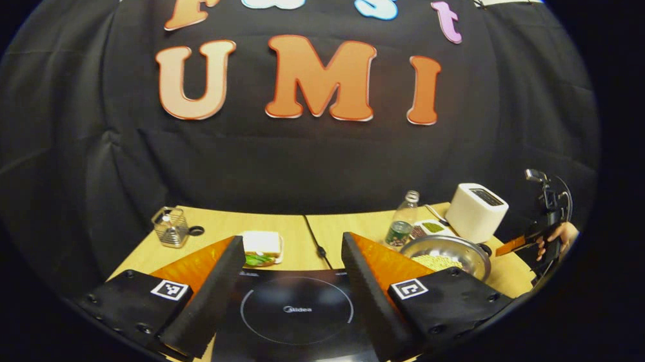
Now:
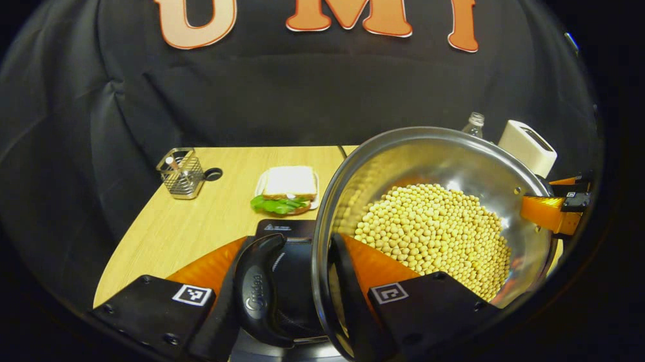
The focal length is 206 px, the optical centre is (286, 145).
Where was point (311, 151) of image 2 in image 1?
[279, 220]
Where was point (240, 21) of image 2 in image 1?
[228, 101]
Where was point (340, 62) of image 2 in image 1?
[308, 144]
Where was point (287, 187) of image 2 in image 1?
[257, 247]
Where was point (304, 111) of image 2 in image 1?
[275, 183]
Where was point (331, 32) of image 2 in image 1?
[302, 118]
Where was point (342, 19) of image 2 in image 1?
[312, 106]
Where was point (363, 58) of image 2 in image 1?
[327, 141]
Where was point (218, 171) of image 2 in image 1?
[201, 229]
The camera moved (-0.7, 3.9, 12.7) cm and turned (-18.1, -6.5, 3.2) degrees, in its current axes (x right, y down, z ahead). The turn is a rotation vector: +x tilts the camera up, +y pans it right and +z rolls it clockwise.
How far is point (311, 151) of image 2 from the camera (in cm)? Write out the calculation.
In image 1: (279, 220)
Lens distortion: too large to triangulate
Depth ≈ 60.9 cm
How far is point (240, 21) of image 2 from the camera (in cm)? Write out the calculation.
In image 1: (228, 101)
Lens distortion: too large to triangulate
Depth ≈ 47.5 cm
